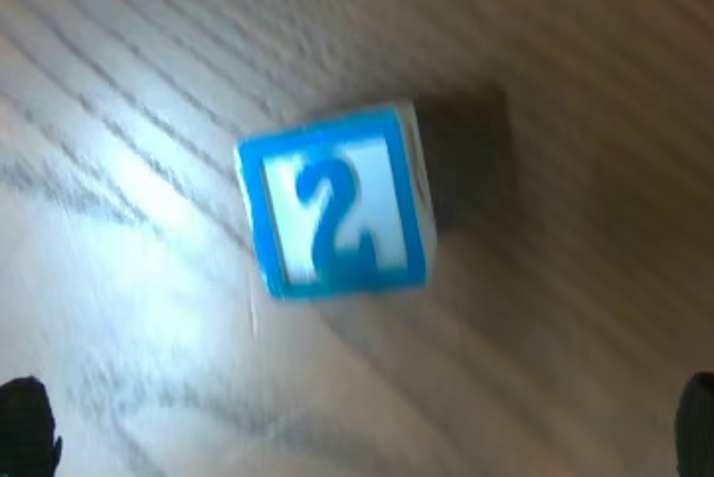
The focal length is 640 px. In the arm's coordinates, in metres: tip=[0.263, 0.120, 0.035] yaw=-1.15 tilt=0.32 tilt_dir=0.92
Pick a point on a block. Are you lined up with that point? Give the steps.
Block: pixel (333, 177)
Spot straight below the gripper: (390, 316)
Gap right in the picture ≈ -0.006 m
Gap up in the picture ≈ 0.035 m
Picture right, in the arm's axes = (cos(yaw), sin(yaw)) = (cos(-1.15), sin(-1.15)) = (0.408, -0.913)
Picture up, in the arm's axes = (-sin(yaw), cos(yaw)) = (0.913, 0.408)
Move = gap right × picture right + gap up × picture up = -0.006 × (0.408, -0.913) + 0.035 × (0.913, 0.408) = (0.030, 0.020) m
New position = tip + move = (0.263, 0.120) + (0.030, 0.020) = (0.293, 0.140) m
Distance to move = √(0.030² + 0.020²) = 0.036 m
Lined up (within 0.02 m)? 0.036 ≥ 0.02, so no
